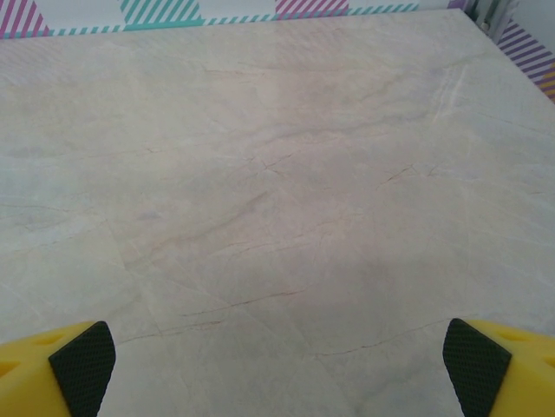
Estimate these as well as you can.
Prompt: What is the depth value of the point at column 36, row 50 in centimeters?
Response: 33.8

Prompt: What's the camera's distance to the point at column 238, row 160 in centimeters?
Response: 23.9

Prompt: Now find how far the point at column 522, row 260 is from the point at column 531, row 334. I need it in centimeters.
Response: 13.6

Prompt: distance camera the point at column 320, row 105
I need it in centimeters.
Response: 27.6

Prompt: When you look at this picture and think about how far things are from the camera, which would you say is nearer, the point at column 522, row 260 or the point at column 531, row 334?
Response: point at column 531, row 334

